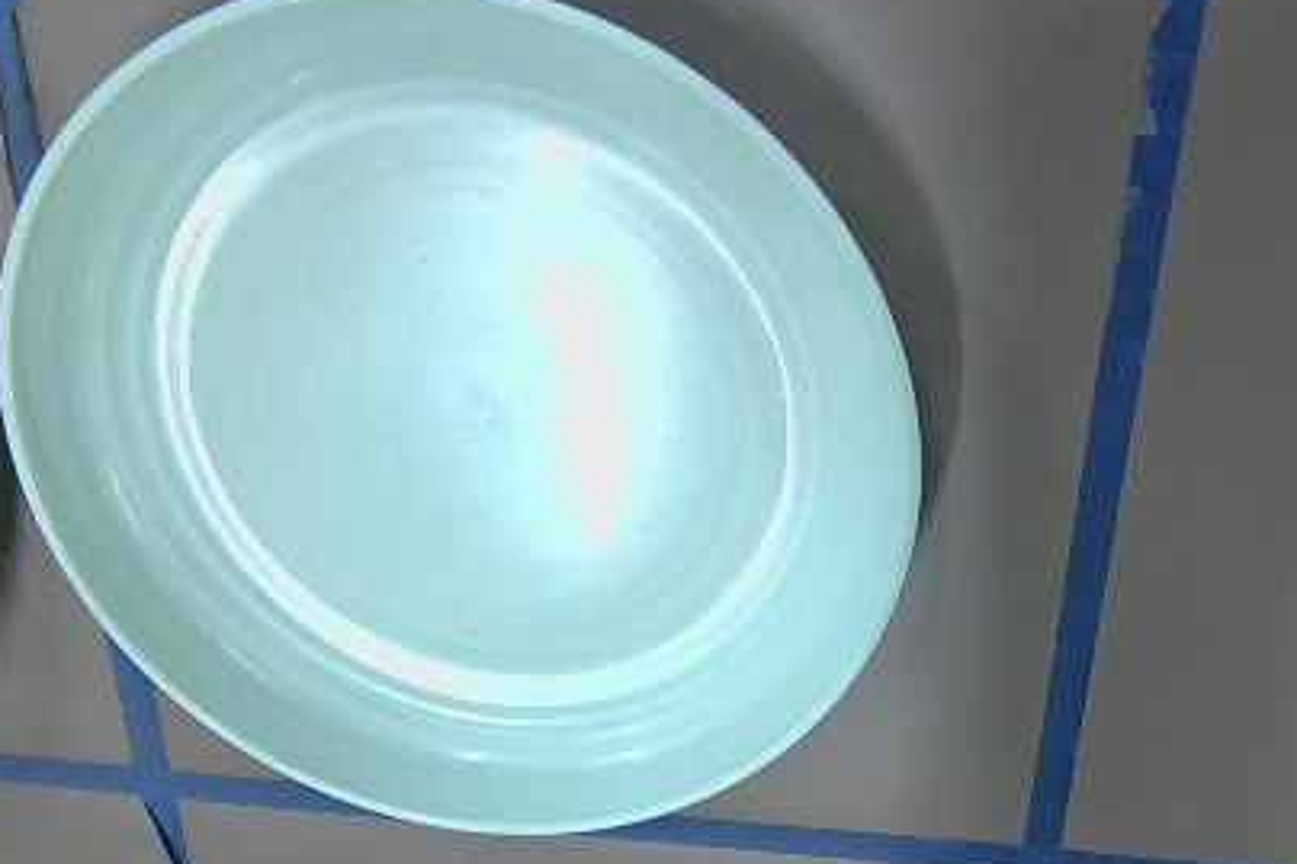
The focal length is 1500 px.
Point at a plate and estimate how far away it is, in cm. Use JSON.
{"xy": [457, 377], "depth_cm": 33.0}
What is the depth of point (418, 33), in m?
0.284
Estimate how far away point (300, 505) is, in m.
0.346
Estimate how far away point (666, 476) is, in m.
0.338
